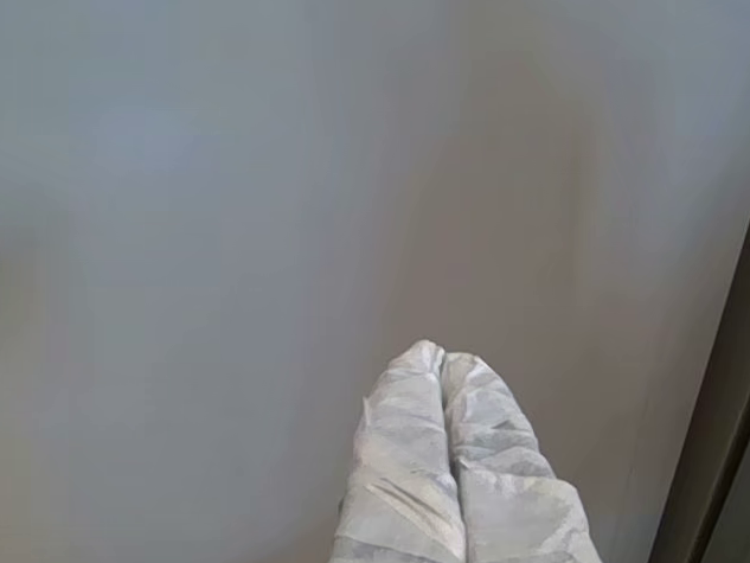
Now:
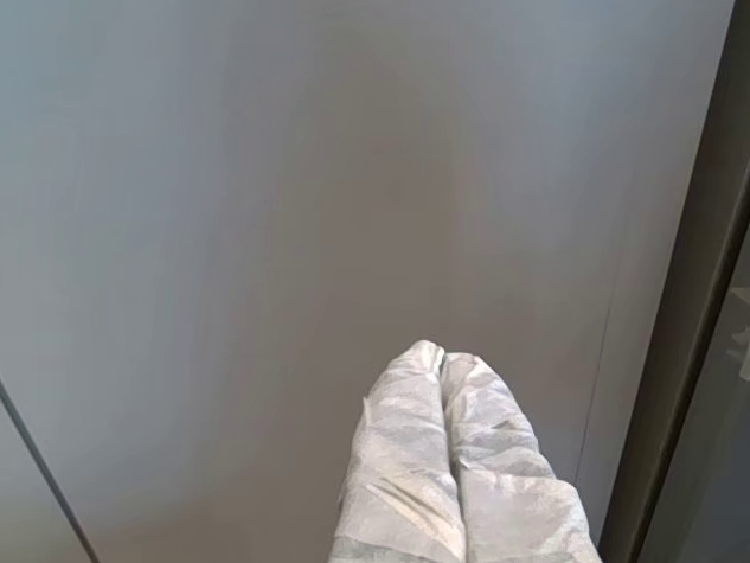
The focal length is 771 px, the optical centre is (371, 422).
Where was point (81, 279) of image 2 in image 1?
[39, 426]
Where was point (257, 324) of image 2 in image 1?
[256, 448]
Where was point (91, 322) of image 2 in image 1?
[56, 471]
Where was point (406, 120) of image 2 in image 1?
[429, 211]
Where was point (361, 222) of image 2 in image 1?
[376, 326]
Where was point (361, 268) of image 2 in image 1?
[377, 375]
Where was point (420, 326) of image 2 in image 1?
hidden
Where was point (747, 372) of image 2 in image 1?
out of view
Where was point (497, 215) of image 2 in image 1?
[532, 301]
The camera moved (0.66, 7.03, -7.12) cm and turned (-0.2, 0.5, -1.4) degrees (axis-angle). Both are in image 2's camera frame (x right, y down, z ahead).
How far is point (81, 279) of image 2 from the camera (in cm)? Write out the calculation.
Match in image 1: (39, 426)
Lens distortion: small
Corrected for the turn = (39, 426) rotated by (0.2, -0.5, 1.4) degrees = (31, 415)
Parallax in y = 415 - 279 = 136 px
Pixels from centre = 415 - 422 = -7 px
Depth = (focal length * move down - pixels from centre * move ahead) / parallax = (771 * 7.03 - (-7) * (-7.12)) / 136 = (5420.13 - 49.84) / 136 = 5370.29 / 136 = 39.5 cm
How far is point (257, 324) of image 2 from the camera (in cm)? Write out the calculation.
Match in image 1: (256, 448)
Lens distortion: small
Corrected for the turn = (256, 448) rotated by (0.2, -0.5, 1.4) degrees = (249, 442)
Parallax in y = 442 - 324 = 118 px
Pixels from centre = 442 - 422 = 20 px
Depth = (focal length * move down - pixels from centre * move ahead) / parallax = (771 * 7.03 - 20 * (-7.12)) / 118 = (5420.13 - (-142.4)) / 118 = 5562.53 / 118 = 47.1 cm
